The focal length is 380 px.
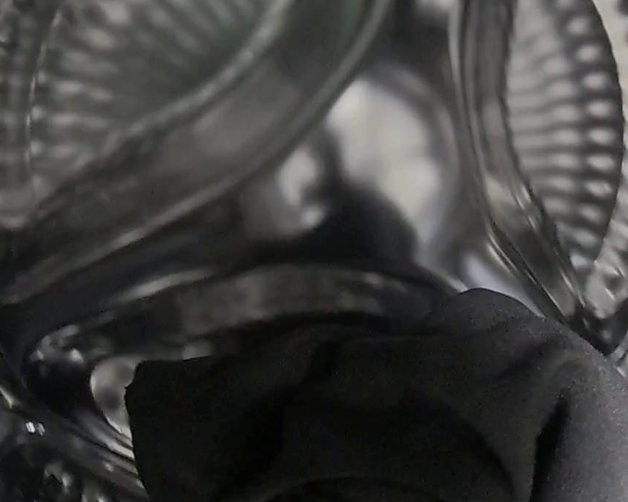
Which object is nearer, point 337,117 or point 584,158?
point 337,117

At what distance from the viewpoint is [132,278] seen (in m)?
0.195

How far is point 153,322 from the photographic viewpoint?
20.6 cm

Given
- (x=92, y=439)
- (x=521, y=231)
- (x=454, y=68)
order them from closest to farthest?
(x=454, y=68), (x=521, y=231), (x=92, y=439)

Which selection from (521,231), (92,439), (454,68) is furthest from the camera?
(92,439)

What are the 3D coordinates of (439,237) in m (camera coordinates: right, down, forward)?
(0.061, -0.008, 0.183)

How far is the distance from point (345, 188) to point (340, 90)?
42mm

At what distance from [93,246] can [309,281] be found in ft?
0.368

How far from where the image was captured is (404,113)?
6.39 inches

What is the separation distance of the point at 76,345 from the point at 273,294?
129 millimetres

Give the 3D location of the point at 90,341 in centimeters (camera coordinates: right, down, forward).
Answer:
(-13.3, 4.9, 21.5)

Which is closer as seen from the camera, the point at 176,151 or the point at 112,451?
the point at 176,151

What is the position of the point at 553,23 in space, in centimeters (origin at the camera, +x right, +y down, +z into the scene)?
(12.2, -13.2, 16.9)

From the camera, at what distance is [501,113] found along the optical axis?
165 millimetres

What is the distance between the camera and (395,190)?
0.175 meters

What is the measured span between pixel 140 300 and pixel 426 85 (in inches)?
6.86

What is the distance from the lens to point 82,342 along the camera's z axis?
21.5 cm

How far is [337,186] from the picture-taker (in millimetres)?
173

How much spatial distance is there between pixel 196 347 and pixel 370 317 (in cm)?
9.9

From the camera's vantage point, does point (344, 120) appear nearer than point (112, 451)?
Yes

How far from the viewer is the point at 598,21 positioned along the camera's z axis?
0.171m

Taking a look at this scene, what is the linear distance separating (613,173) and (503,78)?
11.4 cm

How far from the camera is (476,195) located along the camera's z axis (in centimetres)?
17.5
